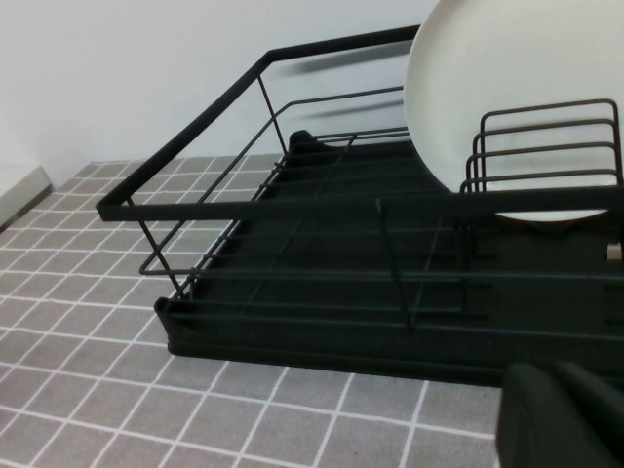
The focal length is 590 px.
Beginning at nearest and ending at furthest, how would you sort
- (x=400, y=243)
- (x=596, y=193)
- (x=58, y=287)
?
(x=596, y=193) → (x=400, y=243) → (x=58, y=287)

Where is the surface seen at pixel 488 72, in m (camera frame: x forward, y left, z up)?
(0.499, -0.149, 0.146)

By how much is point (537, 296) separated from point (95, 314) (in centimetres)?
41.3

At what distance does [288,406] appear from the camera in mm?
422

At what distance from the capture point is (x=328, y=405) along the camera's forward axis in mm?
413

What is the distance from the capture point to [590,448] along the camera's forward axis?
85 millimetres

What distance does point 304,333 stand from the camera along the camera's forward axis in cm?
45.0

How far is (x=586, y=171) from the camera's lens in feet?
1.538

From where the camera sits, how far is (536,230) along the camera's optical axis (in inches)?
19.06

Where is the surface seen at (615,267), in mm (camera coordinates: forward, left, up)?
(433, -221, -15)

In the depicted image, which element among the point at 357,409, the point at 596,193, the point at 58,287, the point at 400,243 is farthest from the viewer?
the point at 58,287

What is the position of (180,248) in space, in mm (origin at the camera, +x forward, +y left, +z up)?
(659, 144, -1)

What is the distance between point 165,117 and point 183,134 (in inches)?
12.57

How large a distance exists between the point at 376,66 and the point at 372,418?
0.441m

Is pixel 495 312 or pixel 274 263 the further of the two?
pixel 274 263

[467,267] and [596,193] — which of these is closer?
[596,193]

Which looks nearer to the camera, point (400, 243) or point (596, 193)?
point (596, 193)

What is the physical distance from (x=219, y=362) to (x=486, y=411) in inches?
8.38

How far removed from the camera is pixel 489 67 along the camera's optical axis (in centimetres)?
49.8

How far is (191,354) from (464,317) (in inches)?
8.90

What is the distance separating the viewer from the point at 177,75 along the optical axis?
2.584ft

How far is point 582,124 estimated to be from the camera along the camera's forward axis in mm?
470

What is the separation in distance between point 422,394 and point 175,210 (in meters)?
0.206
